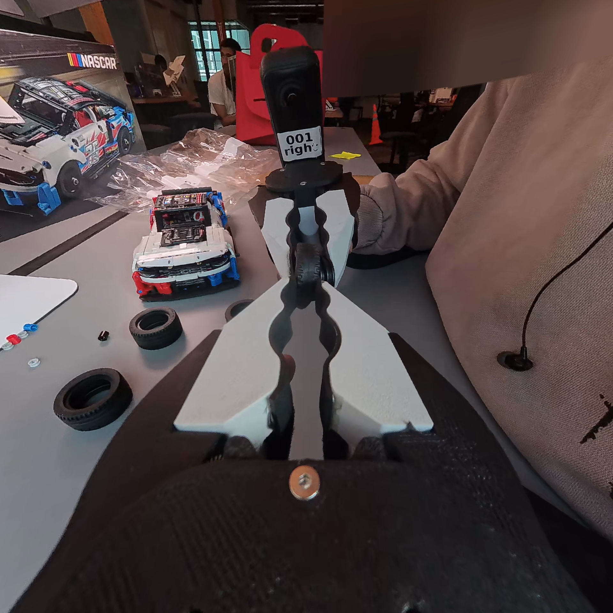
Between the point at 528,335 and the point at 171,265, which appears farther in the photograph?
the point at 171,265

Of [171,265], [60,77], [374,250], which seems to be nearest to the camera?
[171,265]

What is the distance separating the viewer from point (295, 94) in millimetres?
202

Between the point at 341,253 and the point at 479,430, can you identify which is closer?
the point at 479,430

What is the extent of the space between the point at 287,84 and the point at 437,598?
0.266 m

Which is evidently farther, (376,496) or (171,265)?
(171,265)

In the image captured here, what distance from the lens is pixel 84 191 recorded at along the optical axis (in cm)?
51.6

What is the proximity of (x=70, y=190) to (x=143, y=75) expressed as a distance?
2.939 metres

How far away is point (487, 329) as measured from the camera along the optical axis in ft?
0.699

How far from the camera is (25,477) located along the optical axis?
169 millimetres

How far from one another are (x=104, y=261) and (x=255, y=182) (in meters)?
0.344

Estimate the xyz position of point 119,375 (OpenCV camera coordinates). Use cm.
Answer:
(-14.8, 5.5, 20.4)

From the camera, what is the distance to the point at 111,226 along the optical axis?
47.9 centimetres

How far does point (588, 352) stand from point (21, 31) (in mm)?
778

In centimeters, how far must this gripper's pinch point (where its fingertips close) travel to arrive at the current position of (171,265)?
21.9

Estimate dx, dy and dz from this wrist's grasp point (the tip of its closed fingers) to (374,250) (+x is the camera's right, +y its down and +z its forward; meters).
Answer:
(0.096, -0.065, 0.212)

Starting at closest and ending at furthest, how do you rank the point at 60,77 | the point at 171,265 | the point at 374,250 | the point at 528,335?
1. the point at 528,335
2. the point at 171,265
3. the point at 374,250
4. the point at 60,77

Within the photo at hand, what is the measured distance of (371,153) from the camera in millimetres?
4025

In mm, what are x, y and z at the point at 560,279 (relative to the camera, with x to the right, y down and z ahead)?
(160, -17, 162)

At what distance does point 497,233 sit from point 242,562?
267 millimetres

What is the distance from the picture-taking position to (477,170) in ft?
0.830

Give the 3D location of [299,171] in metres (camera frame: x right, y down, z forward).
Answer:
(-0.007, -0.127, 0.243)

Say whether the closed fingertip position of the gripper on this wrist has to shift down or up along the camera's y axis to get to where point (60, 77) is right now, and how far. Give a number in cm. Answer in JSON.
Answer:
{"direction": "up", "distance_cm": 37.7}

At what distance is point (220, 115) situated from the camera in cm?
261.3

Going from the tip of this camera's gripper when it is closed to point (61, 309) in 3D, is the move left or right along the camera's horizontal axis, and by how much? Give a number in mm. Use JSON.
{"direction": "left", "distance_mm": 283}

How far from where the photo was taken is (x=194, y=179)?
576 mm

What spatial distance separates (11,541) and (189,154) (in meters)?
0.686
